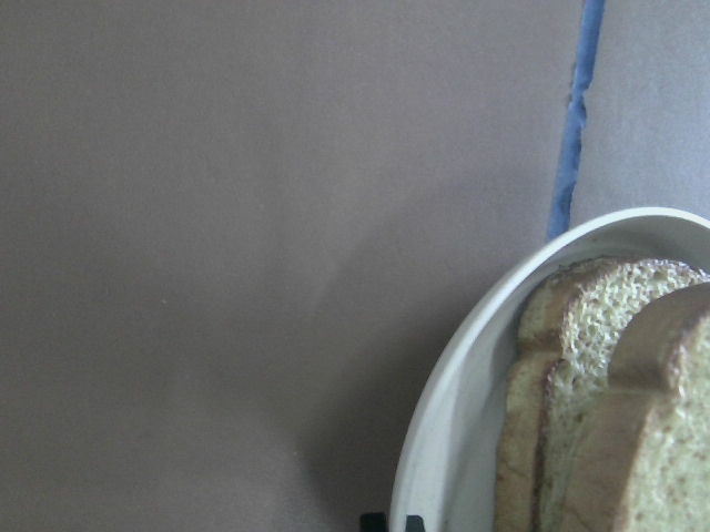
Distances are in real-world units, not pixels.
Find the distance between the point at (54, 326) and the point at (561, 34). Reply in plain English. I get 0.209 m.
Estimate the camera's range to the point at (139, 328). Reply in plain English. Somewhere near 0.158 m.
Range to the point at (423, 379)? Reply in plain English. 0.187 m or so.
Distance of the point at (467, 221) from the lens? Reply in plain English. Approximately 0.191 m.
Camera-to-point at (54, 326) range? Reply in plain English. Estimated at 0.151 m.
How far is the point at (561, 34) from where the picture was taken? Reply in plain English. 0.203 m or so.
If I'm looking through this camera, how far away is the point at (513, 98)? Reply in plain English. Roughly 0.197 m.
